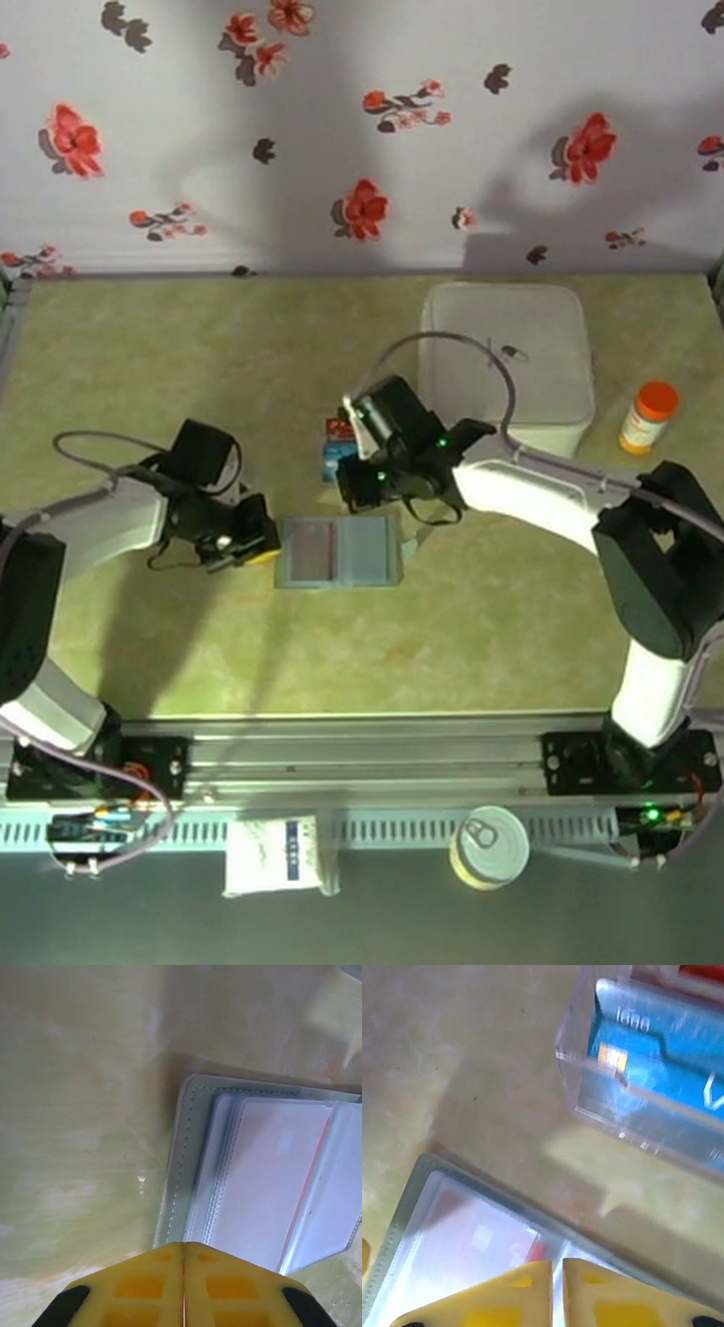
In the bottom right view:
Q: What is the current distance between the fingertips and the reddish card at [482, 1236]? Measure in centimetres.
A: 8 centimetres
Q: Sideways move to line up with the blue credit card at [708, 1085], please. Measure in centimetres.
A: right 5 centimetres
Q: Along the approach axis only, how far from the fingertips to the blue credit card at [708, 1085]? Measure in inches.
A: 2 inches
